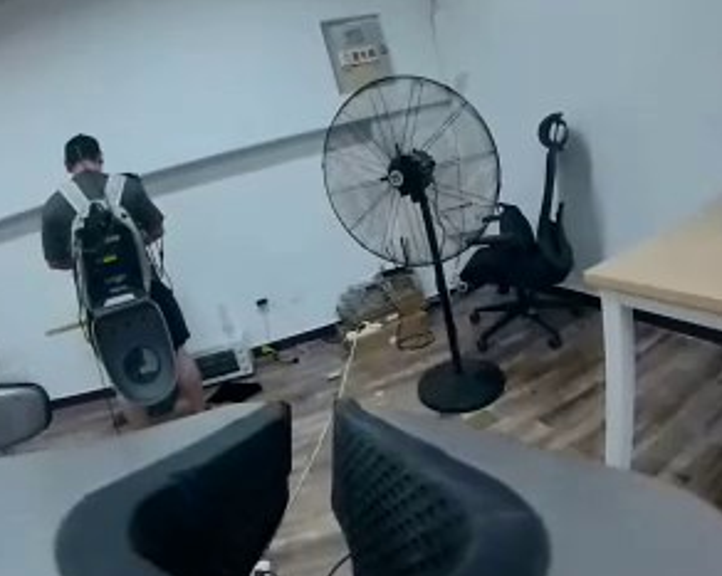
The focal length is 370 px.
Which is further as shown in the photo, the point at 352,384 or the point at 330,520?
the point at 352,384

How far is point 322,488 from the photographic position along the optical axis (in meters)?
1.455

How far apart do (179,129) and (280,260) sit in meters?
1.187

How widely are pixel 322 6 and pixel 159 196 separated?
6.214 feet

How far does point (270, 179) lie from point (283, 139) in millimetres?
302

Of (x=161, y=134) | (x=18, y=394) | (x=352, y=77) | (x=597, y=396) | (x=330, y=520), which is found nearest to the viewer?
(x=18, y=394)

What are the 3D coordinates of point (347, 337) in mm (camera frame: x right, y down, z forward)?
(-87, 328, 2511)

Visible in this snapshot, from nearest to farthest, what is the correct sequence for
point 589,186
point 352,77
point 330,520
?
point 330,520, point 589,186, point 352,77

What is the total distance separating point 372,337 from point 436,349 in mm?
432

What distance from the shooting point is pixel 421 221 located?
1.683 meters

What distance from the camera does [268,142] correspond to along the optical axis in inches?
96.33

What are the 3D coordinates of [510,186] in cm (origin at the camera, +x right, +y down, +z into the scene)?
(109.7, -70.3, 261.5)

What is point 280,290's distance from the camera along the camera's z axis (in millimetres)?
2717

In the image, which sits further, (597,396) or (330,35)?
(330,35)

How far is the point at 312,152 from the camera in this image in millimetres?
2591

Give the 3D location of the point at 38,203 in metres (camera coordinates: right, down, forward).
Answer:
(-2.271, -0.519, 2.045)

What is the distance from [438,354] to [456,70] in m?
2.124

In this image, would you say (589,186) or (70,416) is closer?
(589,186)

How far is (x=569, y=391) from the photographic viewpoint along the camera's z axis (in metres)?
1.636

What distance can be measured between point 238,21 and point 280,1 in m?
0.363

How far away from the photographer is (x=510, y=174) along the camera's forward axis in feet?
8.419

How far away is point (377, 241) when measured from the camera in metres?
1.663

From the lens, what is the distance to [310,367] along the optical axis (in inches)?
97.91
